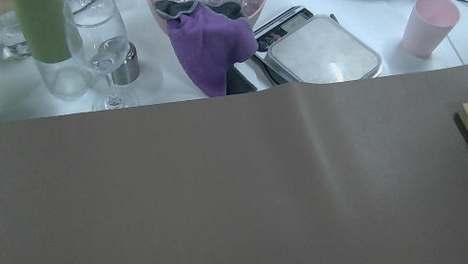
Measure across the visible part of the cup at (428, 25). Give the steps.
Real size ≈ 6.5 cm
Opposite edges: (412, 12), (443, 37)
Apparent size = √((443 − 412)² + (37 − 12)²) = 40 px
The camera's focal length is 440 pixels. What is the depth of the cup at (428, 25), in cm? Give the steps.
Depth = focal length × real size ÷ apparent size = 440 × 6.5 ÷ 40 = 71.5 cm
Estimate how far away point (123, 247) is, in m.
0.469
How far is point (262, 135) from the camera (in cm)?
55.1
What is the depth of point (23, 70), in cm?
71.4
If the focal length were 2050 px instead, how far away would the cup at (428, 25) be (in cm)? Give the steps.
Depth = focal length × real size ÷ apparent size = 2050 × 6.5 ÷ 40 = 333.1 cm
